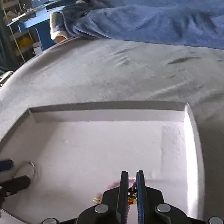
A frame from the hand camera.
Prompt: Out of the spot at (42, 88) and the spot at (197, 100), which one is the farther away?
Response: the spot at (42, 88)

Prompt: What's the 3D distance the spot at (189, 127) to the spot at (42, 88)? Roughly is fine.
Response: about 0.41 m

Prompt: What's the camera depth reading for the spot at (128, 124)? Roughly is fine.
Response: about 0.25 m

